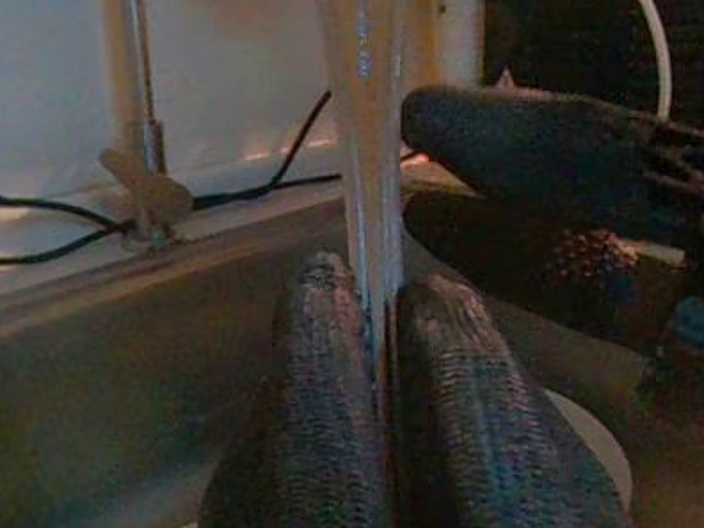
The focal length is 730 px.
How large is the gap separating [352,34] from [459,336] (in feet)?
0.173

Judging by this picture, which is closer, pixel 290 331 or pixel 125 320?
pixel 290 331

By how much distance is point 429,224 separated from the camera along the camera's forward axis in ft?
0.533

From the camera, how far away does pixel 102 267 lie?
0.482 m

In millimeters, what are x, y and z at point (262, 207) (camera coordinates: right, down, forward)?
(-76, -47, 608)

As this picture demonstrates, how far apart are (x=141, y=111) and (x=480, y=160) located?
403 millimetres

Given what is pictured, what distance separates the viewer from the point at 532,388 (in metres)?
0.072

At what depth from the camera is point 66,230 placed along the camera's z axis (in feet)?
1.682

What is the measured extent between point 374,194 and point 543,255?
67 millimetres

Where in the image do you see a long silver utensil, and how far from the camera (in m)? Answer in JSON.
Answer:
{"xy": [360, 32], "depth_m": 0.108}

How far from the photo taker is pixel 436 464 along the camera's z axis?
67 mm

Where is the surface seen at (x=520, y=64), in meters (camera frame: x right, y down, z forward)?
(0.139, -0.165, 0.605)

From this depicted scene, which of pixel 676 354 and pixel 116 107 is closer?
pixel 676 354

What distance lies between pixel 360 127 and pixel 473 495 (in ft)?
0.194

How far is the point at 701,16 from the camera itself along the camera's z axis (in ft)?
1.674

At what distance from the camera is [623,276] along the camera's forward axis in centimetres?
14.5

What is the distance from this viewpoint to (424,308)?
0.281 feet

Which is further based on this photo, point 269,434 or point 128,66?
point 128,66
